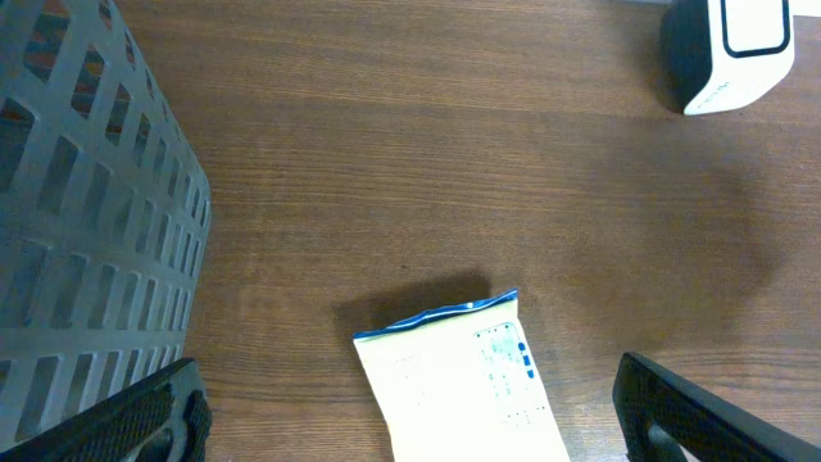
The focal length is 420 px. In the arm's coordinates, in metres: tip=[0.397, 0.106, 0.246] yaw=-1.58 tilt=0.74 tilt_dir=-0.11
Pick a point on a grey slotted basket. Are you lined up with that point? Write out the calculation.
Grey slotted basket: at (107, 191)
Spot straight below the gripper: (381, 360)
Offset right in the image ≈ -0.132 m
Offset up in the image ≈ 0.074 m
Image right, in the arm's axes = (cos(yaw), sin(yaw)) = (cos(-1.58), sin(-1.58)) = (-0.009, -1.000)
Image up, in the arm's axes = (-sin(yaw), cos(yaw)) = (1.000, -0.009)
Move = offset right * image right + offset up * image up = -0.132 * (-0.009, -1.000) + 0.074 * (1.000, -0.009) = (0.075, 0.131) m
New position = tip + move = (0.397, 0.106) + (0.075, 0.131) = (0.472, 0.237) m
Length of the move = sqrt(0.075^2 + 0.131^2) = 0.151 m
Lined up (within 0.02 m)? 0.151 >= 0.02, so no
